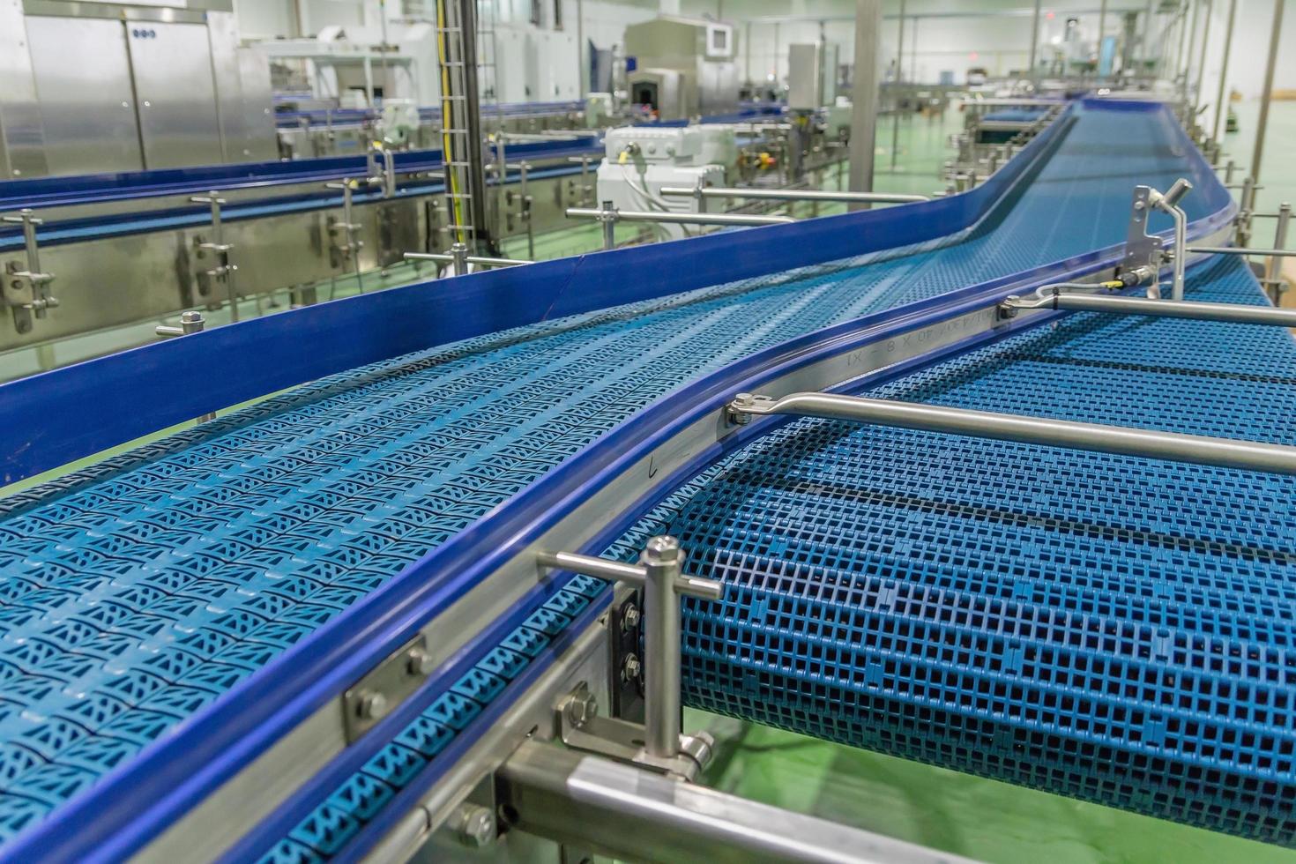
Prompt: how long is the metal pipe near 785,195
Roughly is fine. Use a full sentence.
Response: The overall length of the metal pipe near 785,195 works out to 0.5 meters.

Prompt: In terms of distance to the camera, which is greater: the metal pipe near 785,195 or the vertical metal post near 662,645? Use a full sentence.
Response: Between the metal pipe near 785,195 and the vertical metal post near 662,645, the greater distance from the camera belongs to the metal pipe.

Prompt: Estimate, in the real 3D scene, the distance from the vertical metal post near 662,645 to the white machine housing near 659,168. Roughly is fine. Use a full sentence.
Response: The vertical metal post near 662,645 and the white machine housing near 659,168 sit about 2.5 meters from each other.

